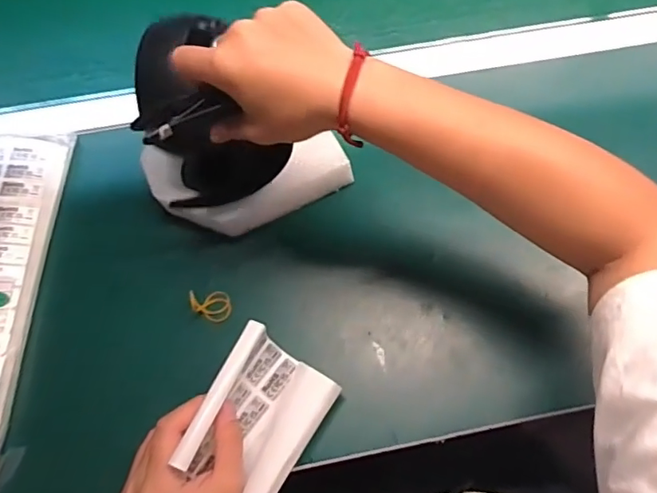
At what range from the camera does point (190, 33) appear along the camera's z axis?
0.394 m

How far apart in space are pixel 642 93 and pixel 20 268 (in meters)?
0.629

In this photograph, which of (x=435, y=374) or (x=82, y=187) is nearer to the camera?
(x=435, y=374)

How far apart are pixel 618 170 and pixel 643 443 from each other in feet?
0.504

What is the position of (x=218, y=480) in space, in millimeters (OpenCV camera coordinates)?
(-71, 158, 383)

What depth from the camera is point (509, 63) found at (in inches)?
20.90

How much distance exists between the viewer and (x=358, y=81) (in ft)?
1.010

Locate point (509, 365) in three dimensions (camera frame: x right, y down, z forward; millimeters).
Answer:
(149, 96, 414)

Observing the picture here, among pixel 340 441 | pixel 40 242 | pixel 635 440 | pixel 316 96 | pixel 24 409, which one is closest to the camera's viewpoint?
pixel 635 440

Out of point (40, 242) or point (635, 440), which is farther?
point (40, 242)

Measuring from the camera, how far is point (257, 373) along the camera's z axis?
42.2cm

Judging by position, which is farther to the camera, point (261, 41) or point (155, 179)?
point (155, 179)

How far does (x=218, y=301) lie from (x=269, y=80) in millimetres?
220

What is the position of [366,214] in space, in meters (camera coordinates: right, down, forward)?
(0.038, -0.030, 0.483)

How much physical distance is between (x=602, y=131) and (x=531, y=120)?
299 mm

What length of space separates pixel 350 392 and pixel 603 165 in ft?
0.835

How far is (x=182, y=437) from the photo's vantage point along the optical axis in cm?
37.1

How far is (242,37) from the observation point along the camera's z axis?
31.7cm

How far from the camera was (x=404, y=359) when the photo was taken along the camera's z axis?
0.426 metres

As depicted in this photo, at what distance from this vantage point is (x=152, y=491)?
0.362 m

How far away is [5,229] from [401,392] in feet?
1.217

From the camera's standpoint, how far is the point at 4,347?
1.538 ft

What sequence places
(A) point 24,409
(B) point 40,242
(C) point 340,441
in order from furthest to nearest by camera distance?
(B) point 40,242
(A) point 24,409
(C) point 340,441
